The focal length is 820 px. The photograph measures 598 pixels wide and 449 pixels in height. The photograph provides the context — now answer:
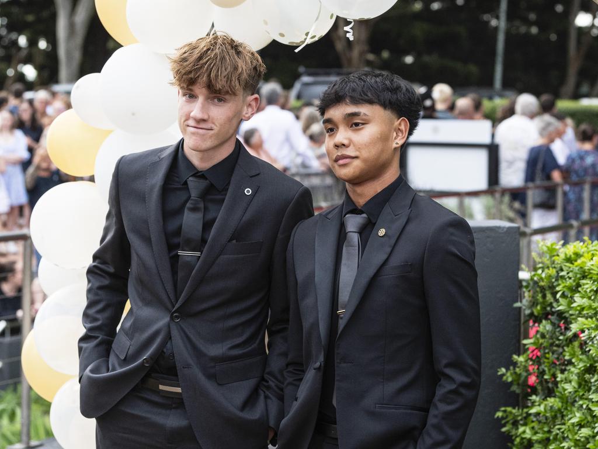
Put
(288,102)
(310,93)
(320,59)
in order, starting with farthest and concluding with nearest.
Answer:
(320,59), (310,93), (288,102)

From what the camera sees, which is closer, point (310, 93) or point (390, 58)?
point (310, 93)

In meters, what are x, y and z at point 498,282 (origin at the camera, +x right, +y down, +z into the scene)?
(0.90, 0.26, 3.67)

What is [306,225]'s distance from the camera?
9.11 feet

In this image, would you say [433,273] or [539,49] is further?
[539,49]

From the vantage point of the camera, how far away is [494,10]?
142 feet

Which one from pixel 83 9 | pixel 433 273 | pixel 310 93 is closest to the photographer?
pixel 433 273

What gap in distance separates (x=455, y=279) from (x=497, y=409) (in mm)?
1473

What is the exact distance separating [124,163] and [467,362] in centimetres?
145

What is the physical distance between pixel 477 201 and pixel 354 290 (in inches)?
229

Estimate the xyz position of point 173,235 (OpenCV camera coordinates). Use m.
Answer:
(-0.44, 0.04, 2.84)

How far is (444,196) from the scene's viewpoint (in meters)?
7.04

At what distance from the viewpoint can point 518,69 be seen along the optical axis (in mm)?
44281

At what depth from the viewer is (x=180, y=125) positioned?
2.86 m

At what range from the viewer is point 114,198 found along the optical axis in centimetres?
301

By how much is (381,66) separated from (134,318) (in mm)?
37934

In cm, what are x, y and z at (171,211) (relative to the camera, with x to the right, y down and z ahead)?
(-45, -4, 286)

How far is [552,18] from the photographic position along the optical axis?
42.3 m

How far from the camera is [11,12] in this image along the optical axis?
36.6 meters

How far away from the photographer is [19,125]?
11.2 meters

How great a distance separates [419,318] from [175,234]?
90cm

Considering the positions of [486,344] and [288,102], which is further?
[288,102]

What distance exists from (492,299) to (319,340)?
1.35 metres
